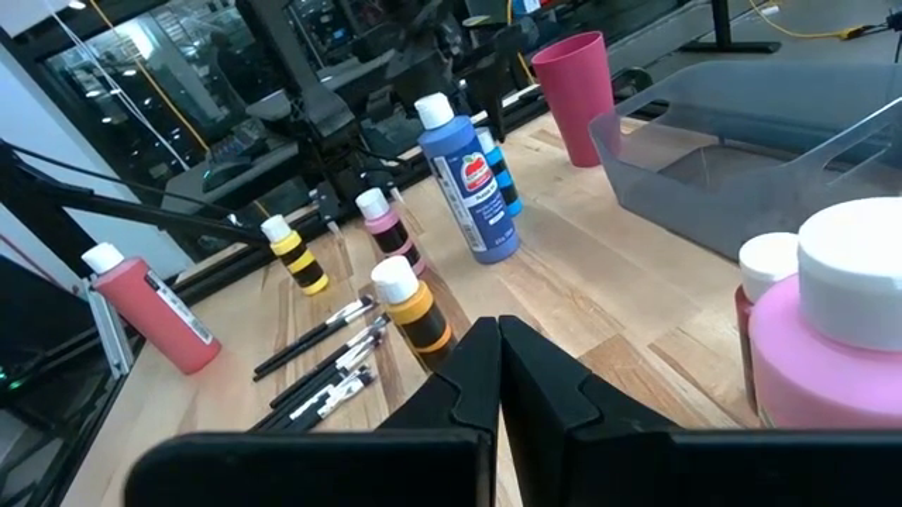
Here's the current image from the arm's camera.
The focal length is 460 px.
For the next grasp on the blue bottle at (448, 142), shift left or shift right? left
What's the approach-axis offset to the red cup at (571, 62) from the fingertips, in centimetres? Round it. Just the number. 41
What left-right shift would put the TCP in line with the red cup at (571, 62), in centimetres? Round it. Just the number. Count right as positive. +10
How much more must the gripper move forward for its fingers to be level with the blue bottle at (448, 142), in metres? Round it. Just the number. 0.30
